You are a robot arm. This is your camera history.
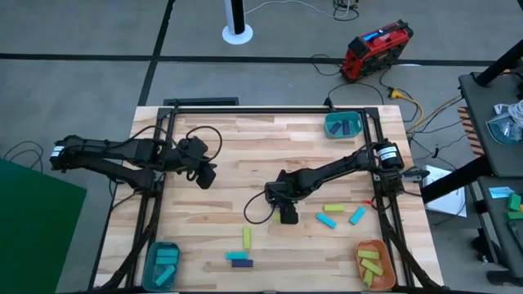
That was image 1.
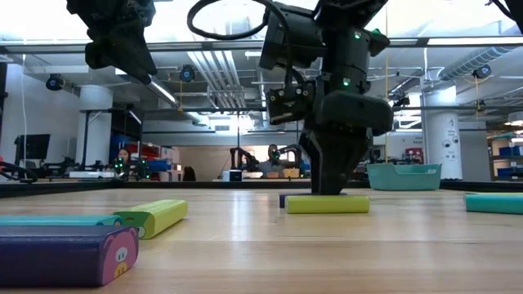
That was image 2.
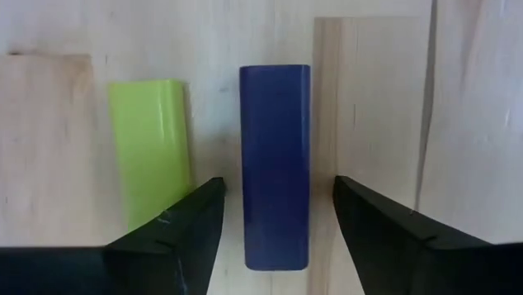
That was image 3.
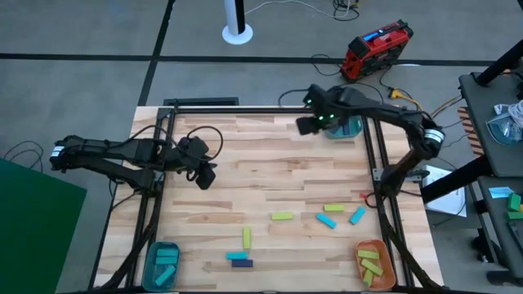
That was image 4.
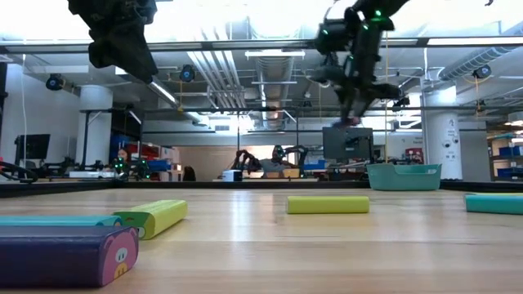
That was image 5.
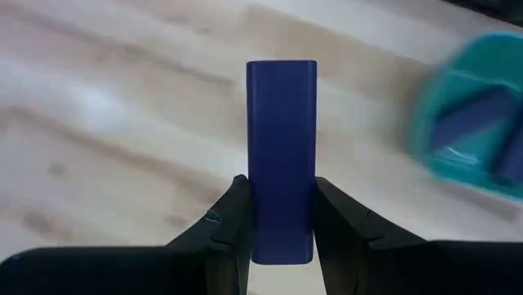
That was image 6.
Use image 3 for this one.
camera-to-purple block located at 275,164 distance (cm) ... 9.3
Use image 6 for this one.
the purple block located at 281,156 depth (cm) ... 9.4
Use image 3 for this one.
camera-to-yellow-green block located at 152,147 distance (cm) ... 9.5
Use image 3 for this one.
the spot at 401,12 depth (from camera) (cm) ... 9.9
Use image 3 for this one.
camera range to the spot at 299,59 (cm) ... 10.3
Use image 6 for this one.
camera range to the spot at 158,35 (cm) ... 25.7
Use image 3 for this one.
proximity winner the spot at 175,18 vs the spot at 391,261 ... spot at 391,261
